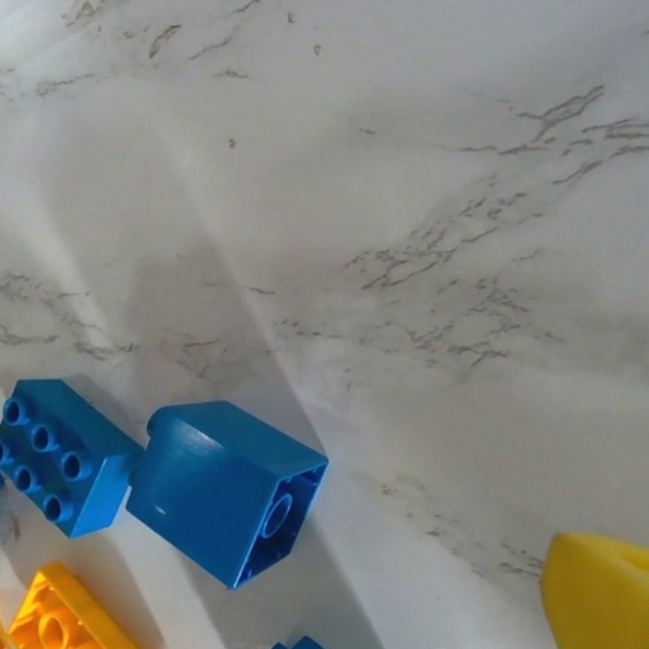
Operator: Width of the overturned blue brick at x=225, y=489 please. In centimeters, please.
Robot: Best guess: 5 cm.
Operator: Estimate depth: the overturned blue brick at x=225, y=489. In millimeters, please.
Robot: 145 mm or so.
